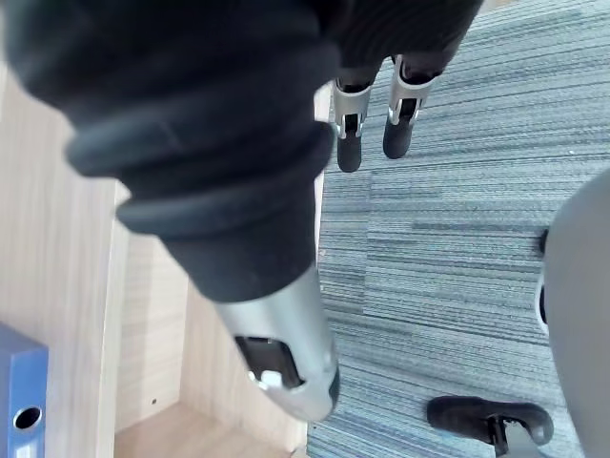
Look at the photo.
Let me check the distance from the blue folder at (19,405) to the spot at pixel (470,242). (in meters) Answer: Straight line: 0.685 metres.
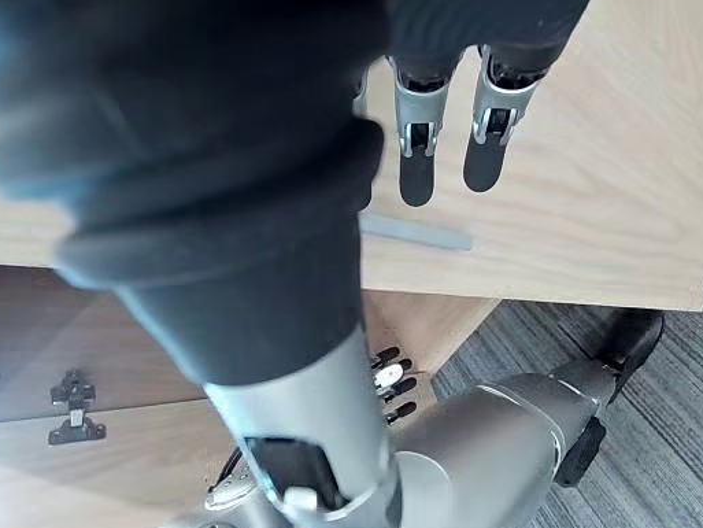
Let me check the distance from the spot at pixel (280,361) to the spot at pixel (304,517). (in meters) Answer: Straight line: 0.083 metres.
